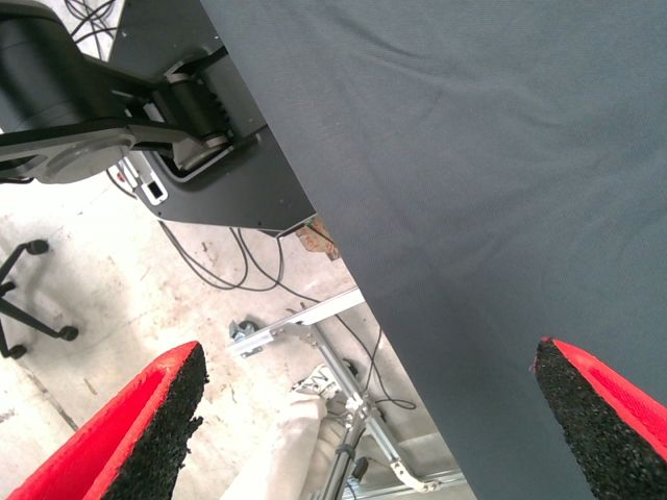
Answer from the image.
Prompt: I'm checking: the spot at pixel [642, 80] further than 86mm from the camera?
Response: Yep.

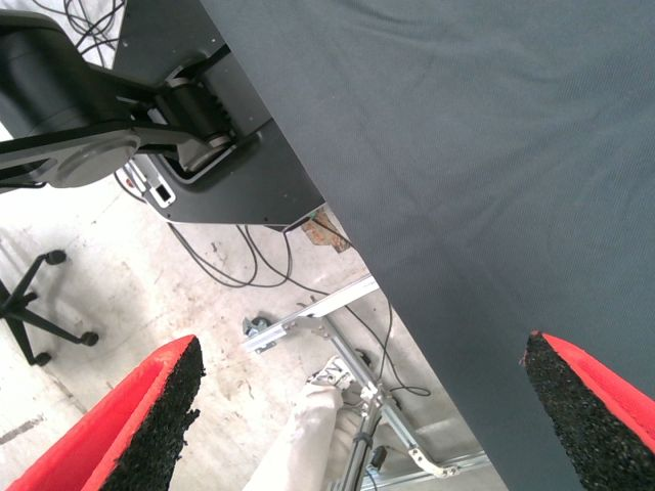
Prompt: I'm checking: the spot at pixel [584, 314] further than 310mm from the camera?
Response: Nope.

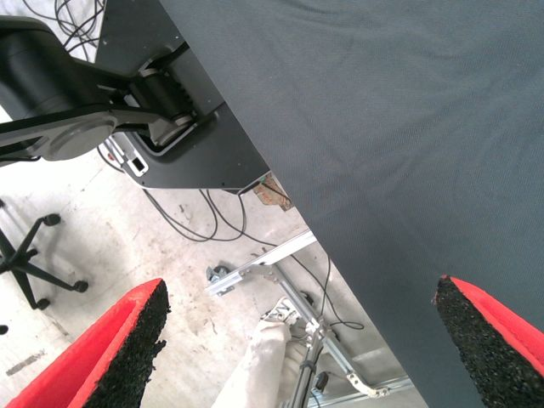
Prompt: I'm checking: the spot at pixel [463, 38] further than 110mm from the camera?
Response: Yep.

